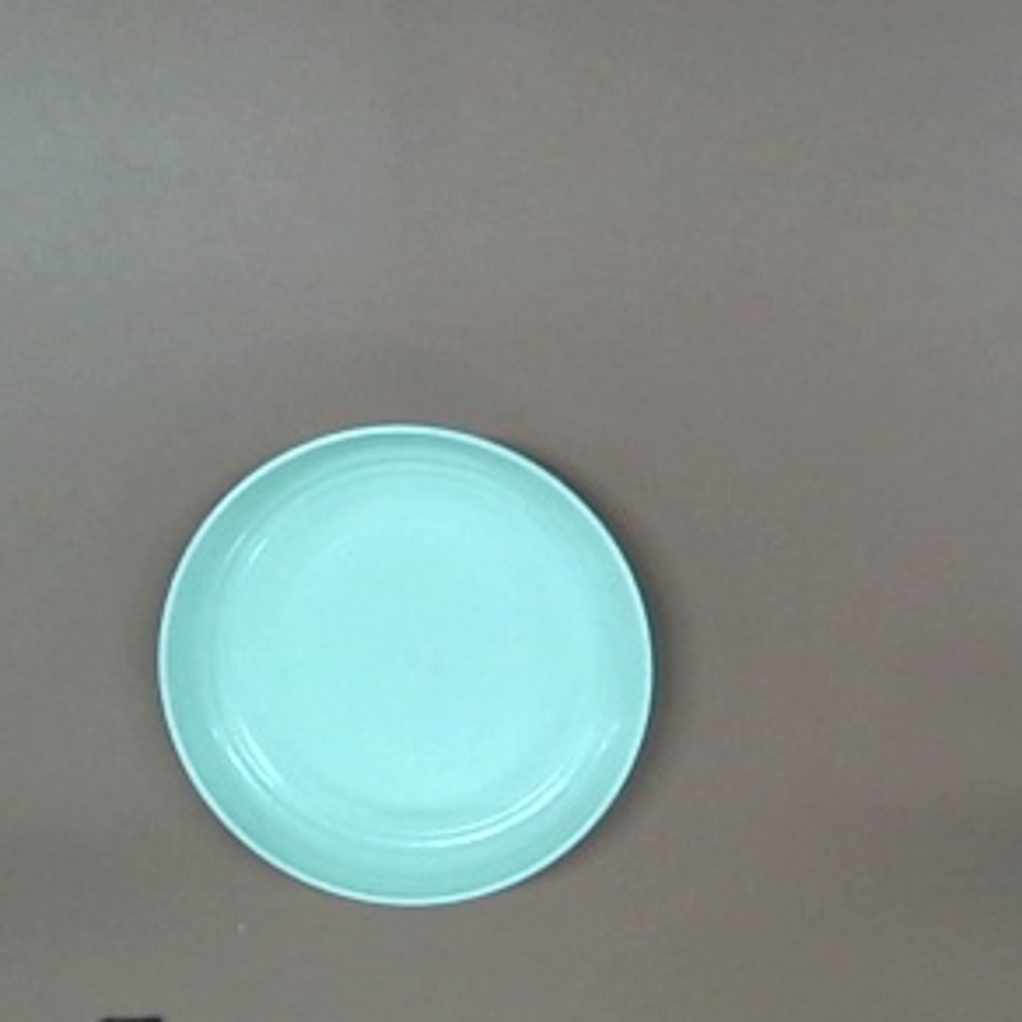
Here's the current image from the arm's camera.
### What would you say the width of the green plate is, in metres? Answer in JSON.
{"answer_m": 0.199}

